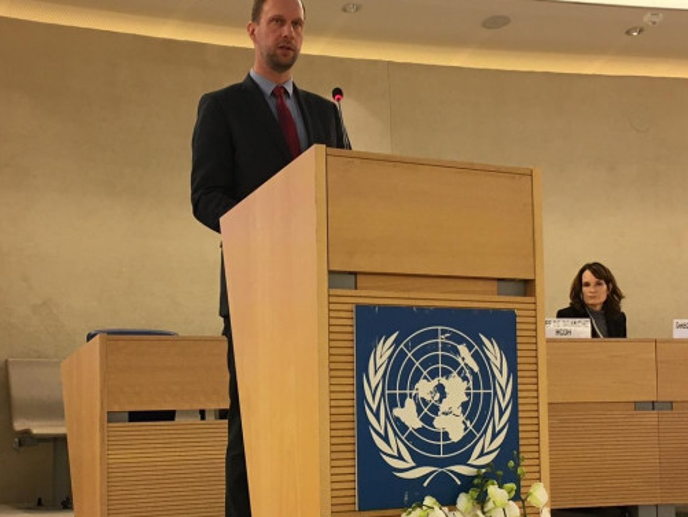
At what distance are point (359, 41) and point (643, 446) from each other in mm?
3936

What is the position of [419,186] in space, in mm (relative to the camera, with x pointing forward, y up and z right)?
(2142, 142, 149)

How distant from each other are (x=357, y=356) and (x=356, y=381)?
5 centimetres

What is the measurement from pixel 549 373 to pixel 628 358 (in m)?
0.35

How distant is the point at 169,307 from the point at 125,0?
191 cm

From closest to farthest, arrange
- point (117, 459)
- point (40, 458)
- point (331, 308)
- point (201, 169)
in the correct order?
1. point (331, 308)
2. point (201, 169)
3. point (117, 459)
4. point (40, 458)

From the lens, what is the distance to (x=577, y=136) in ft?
26.0

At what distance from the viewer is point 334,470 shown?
199cm

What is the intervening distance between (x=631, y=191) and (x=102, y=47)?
3919 mm

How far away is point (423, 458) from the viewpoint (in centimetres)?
208

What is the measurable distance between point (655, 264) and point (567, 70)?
158 cm

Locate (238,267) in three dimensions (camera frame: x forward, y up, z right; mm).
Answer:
(2466, -21, -245)

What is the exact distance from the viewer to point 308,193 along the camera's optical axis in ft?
6.76

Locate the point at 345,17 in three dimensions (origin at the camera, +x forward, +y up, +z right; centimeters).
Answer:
(687, 152, 1)

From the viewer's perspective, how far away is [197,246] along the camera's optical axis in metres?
7.00

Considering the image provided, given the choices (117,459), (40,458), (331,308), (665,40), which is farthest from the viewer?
(665,40)

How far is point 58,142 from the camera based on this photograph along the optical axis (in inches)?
265

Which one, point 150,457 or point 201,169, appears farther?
point 150,457

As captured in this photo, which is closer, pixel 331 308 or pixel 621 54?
pixel 331 308

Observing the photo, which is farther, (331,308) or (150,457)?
(150,457)

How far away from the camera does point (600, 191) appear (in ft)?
26.0

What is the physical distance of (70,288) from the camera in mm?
6655

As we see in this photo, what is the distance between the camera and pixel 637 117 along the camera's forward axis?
8058 millimetres
